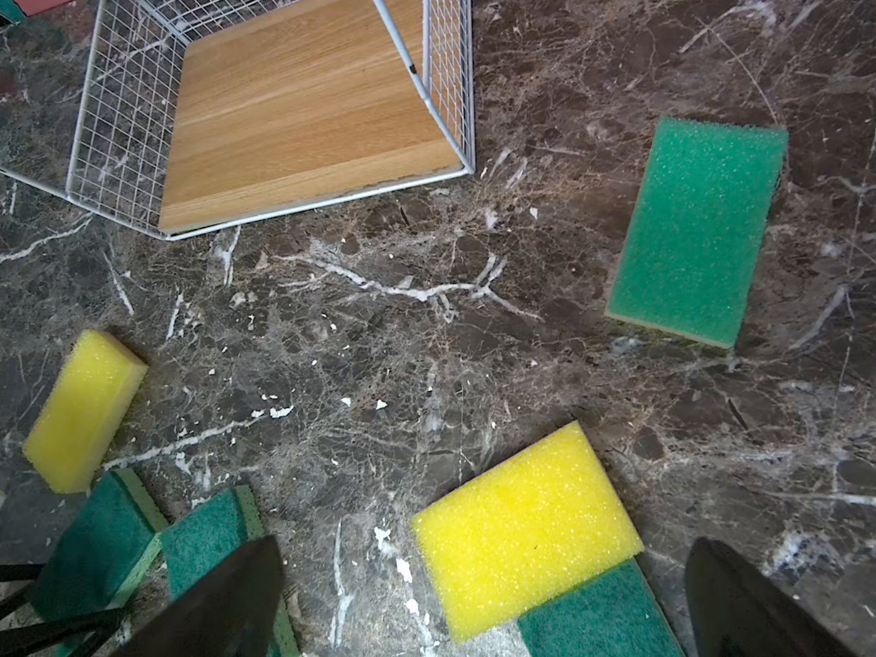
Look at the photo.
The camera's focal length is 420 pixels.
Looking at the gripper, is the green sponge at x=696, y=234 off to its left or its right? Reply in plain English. To line up with the green sponge at x=696, y=234, the gripper must shift right.
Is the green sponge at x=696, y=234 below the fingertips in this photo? No.
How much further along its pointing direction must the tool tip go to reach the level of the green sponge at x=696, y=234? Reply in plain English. Along where the gripper points, the separation between its tips and the green sponge at x=696, y=234 is 16.9 cm.
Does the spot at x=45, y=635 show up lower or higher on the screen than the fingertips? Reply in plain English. The spot at x=45, y=635 is lower in the photo.
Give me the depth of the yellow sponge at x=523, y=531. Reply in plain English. Measured from the camera, the yellow sponge at x=523, y=531 is 23.2 cm away.
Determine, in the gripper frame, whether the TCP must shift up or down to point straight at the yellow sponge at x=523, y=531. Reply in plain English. In the gripper's frame, pointing straight at the yellow sponge at x=523, y=531 requires the gripper to move down.
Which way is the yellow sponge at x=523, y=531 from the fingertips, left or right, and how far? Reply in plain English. The left-right offset of the yellow sponge at x=523, y=531 with respect to the end effector is 2.6 cm right.
